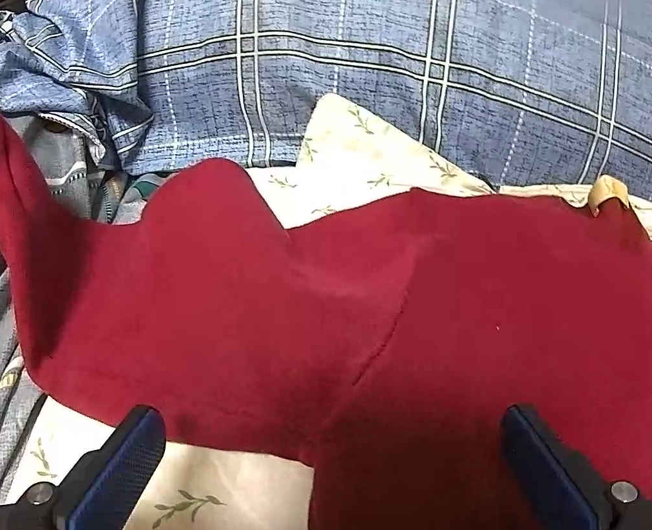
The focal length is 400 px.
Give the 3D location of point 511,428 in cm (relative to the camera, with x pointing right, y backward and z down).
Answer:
(5.3, -9.7, 4.6)

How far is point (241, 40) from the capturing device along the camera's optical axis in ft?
0.887

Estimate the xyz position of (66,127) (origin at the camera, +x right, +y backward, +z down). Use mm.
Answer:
(-213, -264, -117)

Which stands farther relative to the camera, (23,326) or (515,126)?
(515,126)

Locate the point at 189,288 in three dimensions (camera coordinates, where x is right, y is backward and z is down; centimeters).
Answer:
(-5.6, -15.8, 0.9)

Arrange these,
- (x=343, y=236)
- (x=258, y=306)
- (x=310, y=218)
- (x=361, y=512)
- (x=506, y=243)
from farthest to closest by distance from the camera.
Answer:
(x=310, y=218) > (x=343, y=236) > (x=506, y=243) > (x=258, y=306) > (x=361, y=512)

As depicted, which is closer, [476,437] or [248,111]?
[476,437]

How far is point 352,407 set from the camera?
0.407ft

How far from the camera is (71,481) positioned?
0.065 meters

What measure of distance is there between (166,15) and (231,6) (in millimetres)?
64

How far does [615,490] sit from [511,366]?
0.075 metres

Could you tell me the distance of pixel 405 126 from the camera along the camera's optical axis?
11.41 inches

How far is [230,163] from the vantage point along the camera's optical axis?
19.4cm

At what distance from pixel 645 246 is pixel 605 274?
0.180 ft

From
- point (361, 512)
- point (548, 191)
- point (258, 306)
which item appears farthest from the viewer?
point (548, 191)

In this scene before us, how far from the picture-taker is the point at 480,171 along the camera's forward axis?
0.988 ft

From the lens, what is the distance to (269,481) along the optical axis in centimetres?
12.2

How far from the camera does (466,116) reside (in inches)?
10.87

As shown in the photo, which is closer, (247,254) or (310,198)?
(247,254)

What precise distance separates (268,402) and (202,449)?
3.1 cm

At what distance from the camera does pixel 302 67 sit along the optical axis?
0.272 meters

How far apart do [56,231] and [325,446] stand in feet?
0.615

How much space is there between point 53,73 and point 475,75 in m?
0.342
